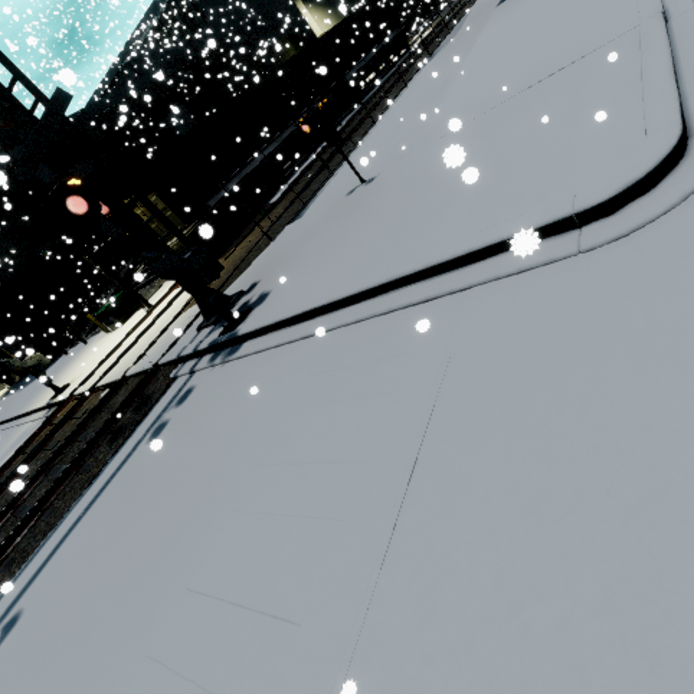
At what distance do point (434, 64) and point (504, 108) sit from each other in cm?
1504

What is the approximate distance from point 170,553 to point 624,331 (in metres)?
5.36

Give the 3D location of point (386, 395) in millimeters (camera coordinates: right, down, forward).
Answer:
(444, 504, 5004)

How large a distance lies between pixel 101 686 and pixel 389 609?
3.36m

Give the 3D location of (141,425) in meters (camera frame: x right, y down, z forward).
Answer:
(-4.16, 1.56, 9.92)

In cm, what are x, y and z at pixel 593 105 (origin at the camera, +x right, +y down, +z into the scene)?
(348, -340, 603)

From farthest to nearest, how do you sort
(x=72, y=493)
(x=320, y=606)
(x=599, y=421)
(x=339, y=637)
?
(x=72, y=493)
(x=320, y=606)
(x=339, y=637)
(x=599, y=421)

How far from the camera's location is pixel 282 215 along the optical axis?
15.3 m

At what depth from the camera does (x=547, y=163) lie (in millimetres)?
5739

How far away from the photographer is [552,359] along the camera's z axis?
3.80 metres

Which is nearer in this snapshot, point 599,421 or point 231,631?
point 599,421

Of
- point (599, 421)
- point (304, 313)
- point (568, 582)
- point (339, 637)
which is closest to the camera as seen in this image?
point (568, 582)

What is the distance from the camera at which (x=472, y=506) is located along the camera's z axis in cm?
336

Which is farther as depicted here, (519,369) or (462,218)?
(462,218)

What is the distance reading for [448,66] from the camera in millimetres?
18162

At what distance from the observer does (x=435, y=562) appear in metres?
3.27

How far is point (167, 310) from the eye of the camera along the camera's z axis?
54.5ft

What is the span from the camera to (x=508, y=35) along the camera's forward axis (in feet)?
43.9

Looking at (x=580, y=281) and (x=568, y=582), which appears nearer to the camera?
(x=568, y=582)

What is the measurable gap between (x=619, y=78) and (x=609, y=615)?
6934 millimetres

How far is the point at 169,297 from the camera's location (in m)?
18.7

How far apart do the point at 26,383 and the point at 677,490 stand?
3528 centimetres

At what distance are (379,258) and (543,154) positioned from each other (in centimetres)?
278
